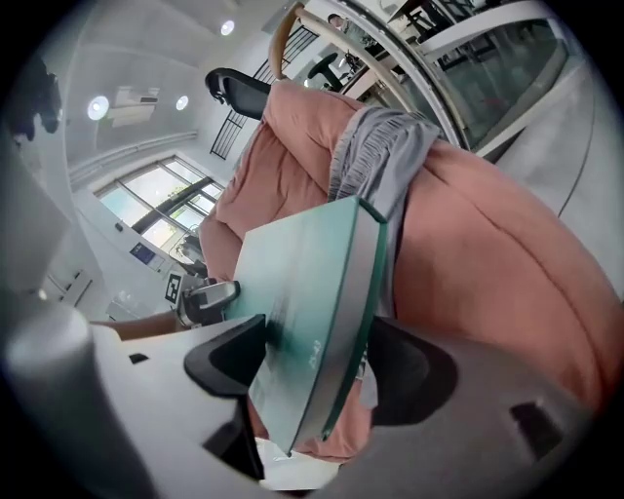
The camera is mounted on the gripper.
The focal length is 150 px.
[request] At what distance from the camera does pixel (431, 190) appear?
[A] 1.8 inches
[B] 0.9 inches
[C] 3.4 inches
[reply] C
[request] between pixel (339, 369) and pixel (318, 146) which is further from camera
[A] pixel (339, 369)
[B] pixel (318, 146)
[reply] B
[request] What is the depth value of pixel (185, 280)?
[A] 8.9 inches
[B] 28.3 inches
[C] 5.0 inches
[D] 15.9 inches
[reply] A
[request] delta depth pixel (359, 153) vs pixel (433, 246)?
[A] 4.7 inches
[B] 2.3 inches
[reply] B
